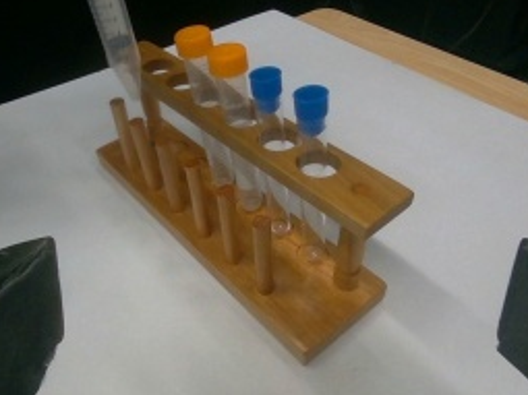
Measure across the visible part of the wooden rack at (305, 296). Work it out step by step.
Physical span ~ 20.9 cm
Edges: (118, 140), (384, 291)
Span in the image = sqrt((384 - 118)**2 + (291 - 140)**2) = 306 px
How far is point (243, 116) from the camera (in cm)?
25.2
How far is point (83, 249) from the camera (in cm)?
31.5
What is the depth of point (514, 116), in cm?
39.0
